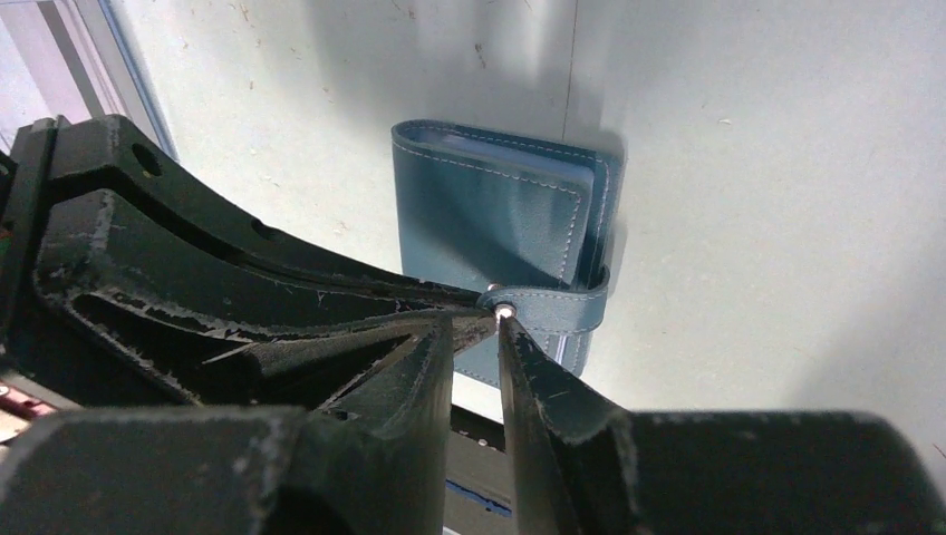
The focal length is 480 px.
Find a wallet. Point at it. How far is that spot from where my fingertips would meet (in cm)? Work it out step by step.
Where the fingertips would meet: at (475, 325), depth ≈ 14.9 cm
Wallet: at (507, 197), depth ≈ 15.7 cm
Forward = object depth − fingertip depth = 15.7 − 14.9 = 0.8 cm
Right of the fingertips ≈ 1.0 cm
Down from the fingertips ≈ -4.1 cm
Distance = √(forward² + right² + down²) = √(0.8² + 1.0² + (-4.1)²) = 4.3 cm
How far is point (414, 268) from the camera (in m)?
0.19
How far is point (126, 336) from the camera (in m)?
0.08
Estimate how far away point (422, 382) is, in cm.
9.1
